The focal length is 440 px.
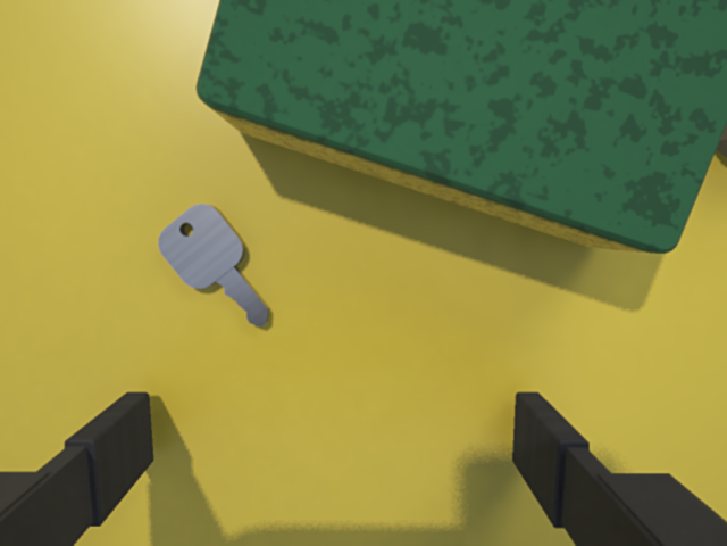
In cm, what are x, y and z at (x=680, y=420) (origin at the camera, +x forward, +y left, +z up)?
(13.7, -9.5, -4.4)

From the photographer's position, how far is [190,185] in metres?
0.127

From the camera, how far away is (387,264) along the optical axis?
13.1cm

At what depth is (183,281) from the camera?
5.13 inches

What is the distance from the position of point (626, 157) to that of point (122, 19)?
0.135 m

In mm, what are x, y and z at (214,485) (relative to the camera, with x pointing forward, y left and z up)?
(137, 47, -66)

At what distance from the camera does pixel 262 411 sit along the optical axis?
135mm

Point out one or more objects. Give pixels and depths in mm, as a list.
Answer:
- sponge (499, 100): 95 mm
- key (211, 257): 126 mm

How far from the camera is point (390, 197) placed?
0.129m

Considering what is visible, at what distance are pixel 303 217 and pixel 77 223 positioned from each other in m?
0.067

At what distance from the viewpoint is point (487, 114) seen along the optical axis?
0.312ft

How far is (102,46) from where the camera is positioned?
0.404ft

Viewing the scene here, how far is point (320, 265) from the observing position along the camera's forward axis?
130 millimetres

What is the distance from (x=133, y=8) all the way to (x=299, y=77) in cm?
6.7

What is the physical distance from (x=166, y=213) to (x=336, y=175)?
0.051 m
